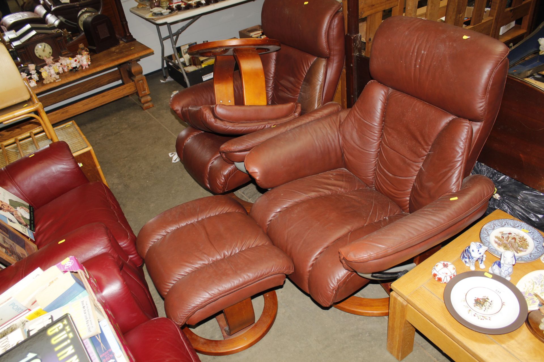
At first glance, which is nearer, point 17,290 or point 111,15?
point 17,290

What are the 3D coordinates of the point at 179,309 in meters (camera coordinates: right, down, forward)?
(-0.32, 0.45, 1.37)

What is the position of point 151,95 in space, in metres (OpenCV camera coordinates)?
(-1.20, -0.85, 3.89)

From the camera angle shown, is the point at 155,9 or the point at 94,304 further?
the point at 155,9

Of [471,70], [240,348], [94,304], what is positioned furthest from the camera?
[240,348]

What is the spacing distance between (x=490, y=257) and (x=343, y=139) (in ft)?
2.63

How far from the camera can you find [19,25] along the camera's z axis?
3264mm

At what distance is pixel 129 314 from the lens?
1313 millimetres

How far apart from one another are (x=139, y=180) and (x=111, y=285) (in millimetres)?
1607

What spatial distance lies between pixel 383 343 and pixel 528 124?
1.06m

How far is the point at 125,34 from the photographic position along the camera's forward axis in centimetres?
371

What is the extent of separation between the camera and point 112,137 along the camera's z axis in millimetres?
3334

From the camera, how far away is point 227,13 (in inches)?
170

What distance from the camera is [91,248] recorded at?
4.74 ft

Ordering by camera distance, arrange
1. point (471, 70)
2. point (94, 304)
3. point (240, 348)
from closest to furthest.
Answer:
point (94, 304), point (471, 70), point (240, 348)

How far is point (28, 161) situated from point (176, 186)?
93 cm

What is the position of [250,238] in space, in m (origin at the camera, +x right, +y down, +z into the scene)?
(-0.09, 0.23, 1.59)

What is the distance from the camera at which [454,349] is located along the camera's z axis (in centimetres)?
121

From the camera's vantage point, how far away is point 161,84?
4059 mm

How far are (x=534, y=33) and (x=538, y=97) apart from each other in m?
1.06

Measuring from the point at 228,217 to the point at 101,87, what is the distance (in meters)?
2.99

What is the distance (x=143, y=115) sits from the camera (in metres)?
3.58

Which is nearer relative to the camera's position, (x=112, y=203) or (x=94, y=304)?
(x=94, y=304)
